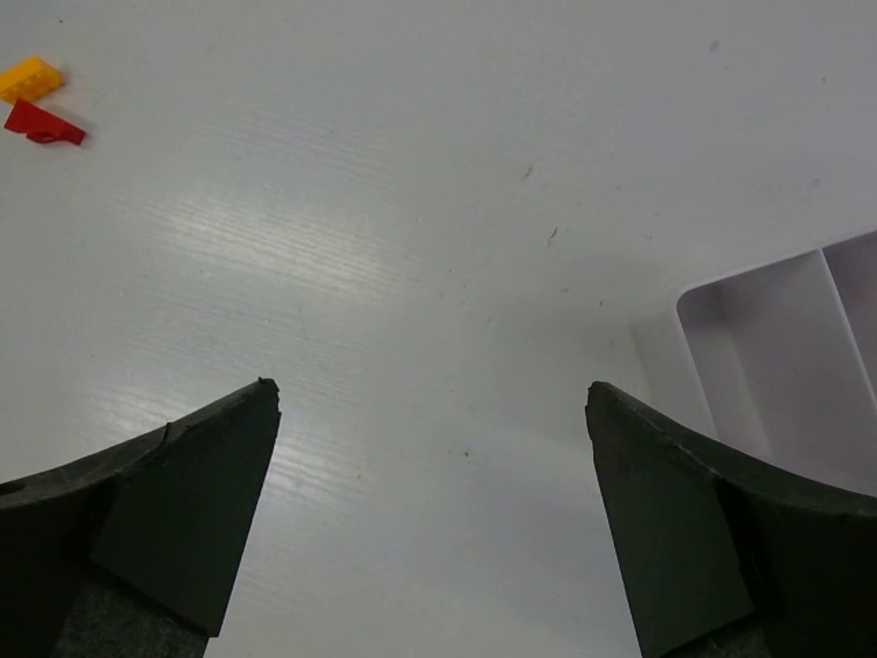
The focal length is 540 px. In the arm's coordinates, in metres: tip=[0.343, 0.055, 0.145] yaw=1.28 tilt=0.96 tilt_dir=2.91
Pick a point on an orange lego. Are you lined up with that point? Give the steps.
Orange lego: pixel (34, 78)
Spot straight below the gripper: (465, 381)
Error right in the image ≈ -0.242 m
Error up in the image ≈ 0.170 m
Image right, in the arm's axes = (cos(yaw), sin(yaw)) = (cos(1.28), sin(1.28)) = (0.287, 0.958)
Image up, in the arm's axes = (-sin(yaw), cos(yaw)) = (-0.958, 0.287)
Move = error right × image right + error up × image up = -0.242 × (0.287, 0.958) + 0.170 × (-0.958, 0.287) = (-0.232, -0.183) m
New position = tip + move = (0.343, 0.055) + (-0.232, -0.183) = (0.111, -0.128) m
Distance to move = √((-0.232)² + (-0.183)²) = 0.295 m
Lined up (within 0.02 m)? 0.295 ≥ 0.02, so no
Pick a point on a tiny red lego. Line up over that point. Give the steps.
Tiny red lego: pixel (41, 126)
Spot straight below the gripper: (465, 381)
Error right in the image ≈ -0.235 m
Error up in the image ≈ 0.141 m
Image right, in the arm's axes = (cos(yaw), sin(yaw)) = (cos(1.28), sin(1.28)) = (0.287, 0.958)
Image up, in the arm's axes = (-sin(yaw), cos(yaw)) = (-0.958, 0.287)
Move = error right × image right + error up × image up = -0.235 × (0.287, 0.958) + 0.141 × (-0.958, 0.287) = (-0.203, -0.185) m
New position = tip + move = (0.343, 0.055) + (-0.203, -0.185) = (0.140, -0.130) m
Distance to move = √((-0.203)² + (-0.185)²) = 0.275 m
Lined up before the move (within 0.02 m)? 0.275 ≥ 0.02, so no
